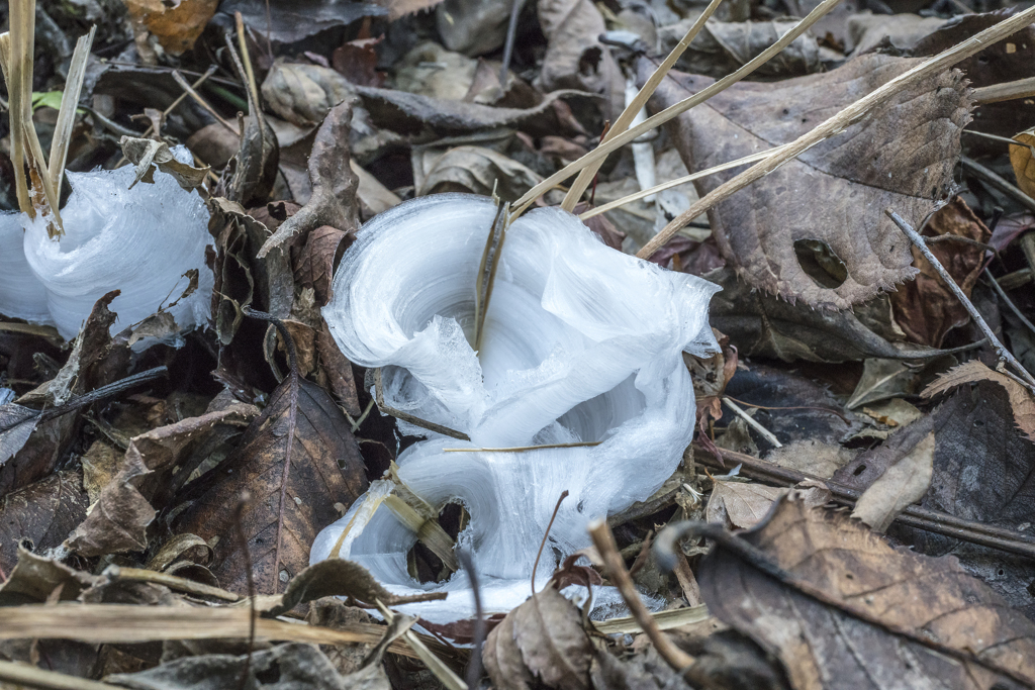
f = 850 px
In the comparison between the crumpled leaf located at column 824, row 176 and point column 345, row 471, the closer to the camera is point column 345, row 471.
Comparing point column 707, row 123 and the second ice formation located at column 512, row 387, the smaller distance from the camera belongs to the second ice formation located at column 512, row 387.
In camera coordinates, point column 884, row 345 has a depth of two hundred forty millimetres.
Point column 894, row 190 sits two hundred thirty-nine millimetres from the camera.
